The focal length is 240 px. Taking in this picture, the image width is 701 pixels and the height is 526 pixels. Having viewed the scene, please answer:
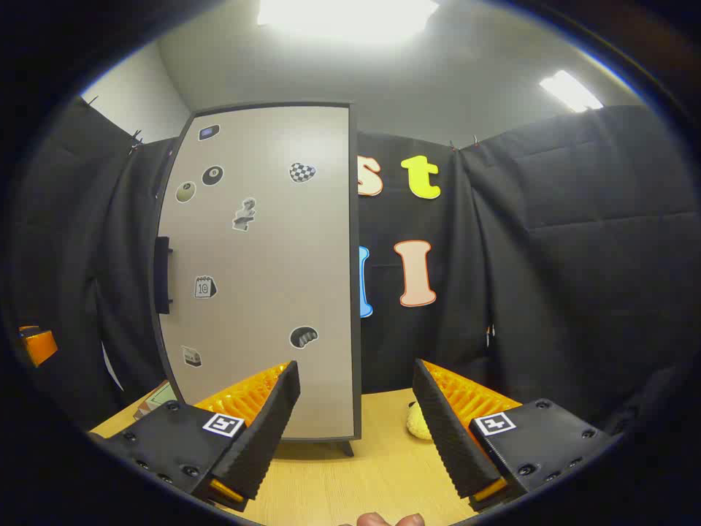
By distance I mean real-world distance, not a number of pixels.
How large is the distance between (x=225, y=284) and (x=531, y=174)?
3.785ft

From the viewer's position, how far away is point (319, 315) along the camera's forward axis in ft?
1.201

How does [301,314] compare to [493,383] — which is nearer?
[301,314]

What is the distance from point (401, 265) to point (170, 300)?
0.832 metres

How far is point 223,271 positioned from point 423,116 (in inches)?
57.02

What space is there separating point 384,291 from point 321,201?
25.35 inches

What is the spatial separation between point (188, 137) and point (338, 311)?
20.97 inches

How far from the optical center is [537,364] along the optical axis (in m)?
0.636

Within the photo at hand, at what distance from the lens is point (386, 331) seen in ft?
3.035

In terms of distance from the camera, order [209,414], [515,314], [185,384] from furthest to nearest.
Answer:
[515,314] → [185,384] → [209,414]

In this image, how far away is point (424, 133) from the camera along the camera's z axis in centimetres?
110.5

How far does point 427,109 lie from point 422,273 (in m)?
1.198

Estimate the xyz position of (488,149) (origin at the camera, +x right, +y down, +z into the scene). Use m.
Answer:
(0.696, -0.662, 0.904)

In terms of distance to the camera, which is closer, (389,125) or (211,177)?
(211,177)

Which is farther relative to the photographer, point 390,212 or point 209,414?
point 390,212

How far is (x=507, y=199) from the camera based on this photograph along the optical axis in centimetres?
84.3

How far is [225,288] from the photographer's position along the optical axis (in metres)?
0.349

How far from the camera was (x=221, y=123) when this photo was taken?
363mm

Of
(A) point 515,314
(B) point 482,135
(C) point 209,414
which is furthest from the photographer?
(B) point 482,135

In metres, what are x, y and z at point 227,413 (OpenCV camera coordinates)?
(-0.054, 0.073, 0.070)

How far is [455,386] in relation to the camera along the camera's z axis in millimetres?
99

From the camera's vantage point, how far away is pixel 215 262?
13.73 inches

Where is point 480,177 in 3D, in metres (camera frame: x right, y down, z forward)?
(0.644, -0.490, 0.961)
